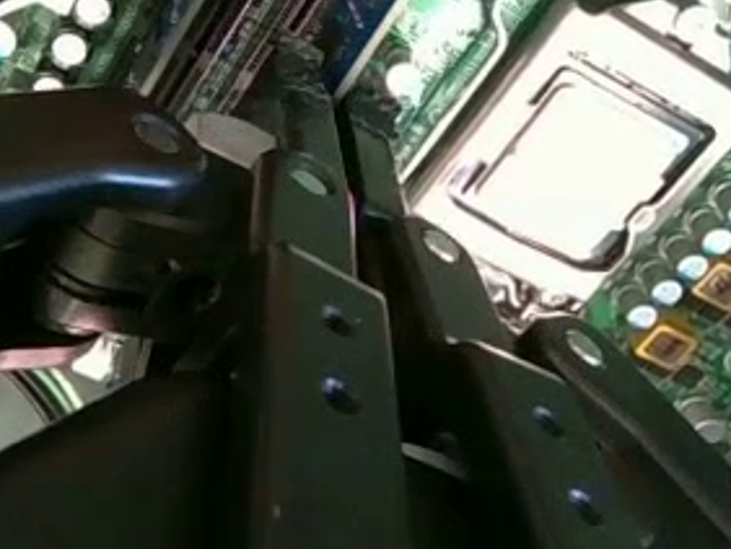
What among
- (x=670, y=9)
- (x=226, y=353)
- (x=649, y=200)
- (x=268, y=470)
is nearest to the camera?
(x=268, y=470)

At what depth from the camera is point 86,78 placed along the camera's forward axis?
0.174 metres

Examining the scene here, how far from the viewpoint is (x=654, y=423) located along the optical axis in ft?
0.381

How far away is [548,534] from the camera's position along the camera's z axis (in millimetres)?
83

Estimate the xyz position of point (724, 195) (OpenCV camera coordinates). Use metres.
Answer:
(0.069, -0.016, 0.210)

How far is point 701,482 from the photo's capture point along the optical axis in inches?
4.35

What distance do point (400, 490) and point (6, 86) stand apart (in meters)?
0.131

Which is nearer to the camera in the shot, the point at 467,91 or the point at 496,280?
the point at 467,91

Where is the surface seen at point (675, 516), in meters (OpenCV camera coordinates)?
(0.030, 0.024, 0.108)

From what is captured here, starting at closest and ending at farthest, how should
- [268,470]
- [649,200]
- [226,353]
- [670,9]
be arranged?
1. [268,470]
2. [226,353]
3. [670,9]
4. [649,200]

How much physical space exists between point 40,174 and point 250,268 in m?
0.022

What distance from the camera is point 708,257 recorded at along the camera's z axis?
21.7 centimetres

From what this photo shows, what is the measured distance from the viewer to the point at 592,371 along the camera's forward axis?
0.393 ft

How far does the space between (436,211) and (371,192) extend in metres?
0.066

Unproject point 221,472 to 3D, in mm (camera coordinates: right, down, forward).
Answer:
(-11, 15, 80)

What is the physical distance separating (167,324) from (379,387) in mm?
31

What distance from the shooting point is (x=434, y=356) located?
10.9 cm

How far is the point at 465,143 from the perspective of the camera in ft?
0.641

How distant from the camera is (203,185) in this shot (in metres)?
0.115

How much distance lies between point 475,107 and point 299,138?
64mm

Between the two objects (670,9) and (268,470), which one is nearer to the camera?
(268,470)

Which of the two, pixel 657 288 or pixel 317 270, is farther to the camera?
pixel 657 288

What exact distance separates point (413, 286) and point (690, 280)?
0.381ft
